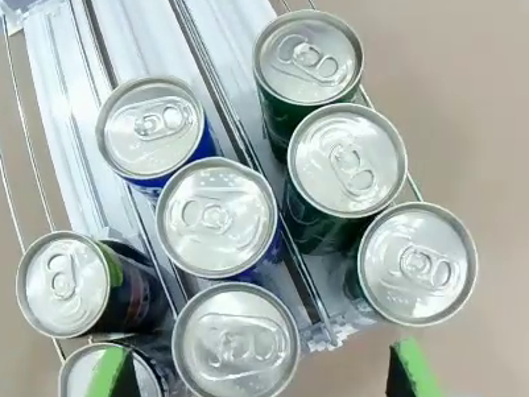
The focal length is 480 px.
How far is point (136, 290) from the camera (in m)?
0.245
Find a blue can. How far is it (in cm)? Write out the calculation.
Pixel: (153, 129)
Opposite edges: (109, 162), (197, 100)
Span in the image = sqrt((197 - 109)^2 + (162 - 100)^2) = 108 px
Actual span ≈ 4.9 cm
Depth = focal length * actual span / span in the image = 480 * 4.9 / 108 = 21.8 cm
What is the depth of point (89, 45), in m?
0.375
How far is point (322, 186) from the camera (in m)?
0.197
